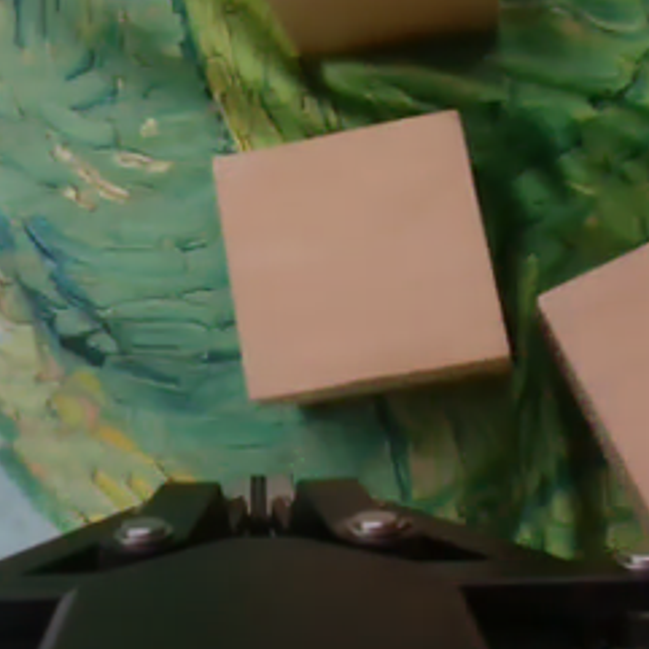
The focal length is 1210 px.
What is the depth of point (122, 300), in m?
0.349
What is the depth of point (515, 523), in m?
0.314
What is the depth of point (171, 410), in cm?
33.9
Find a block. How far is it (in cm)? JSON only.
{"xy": [364, 294], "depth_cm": 28.0}
